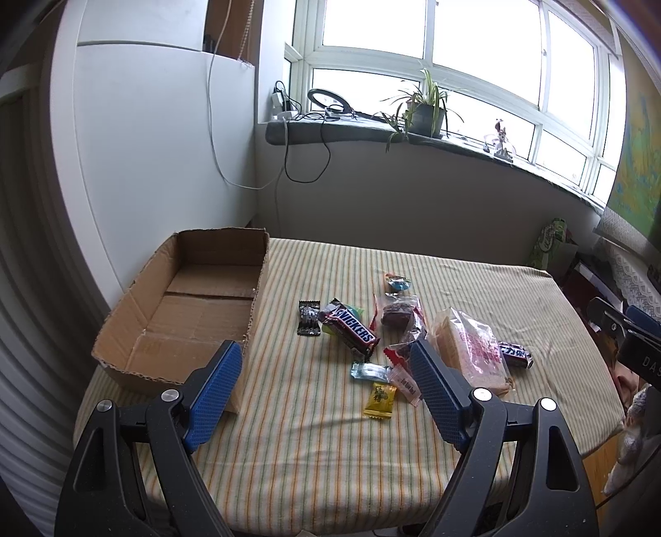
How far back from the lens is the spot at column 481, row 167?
Estimated at 66.9 cm.

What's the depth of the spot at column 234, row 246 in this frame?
Maybe 38.1 cm.

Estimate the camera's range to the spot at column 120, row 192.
Around 25.2 cm.

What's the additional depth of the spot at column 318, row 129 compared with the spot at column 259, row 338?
Roughly 39.0 cm farther from the camera.

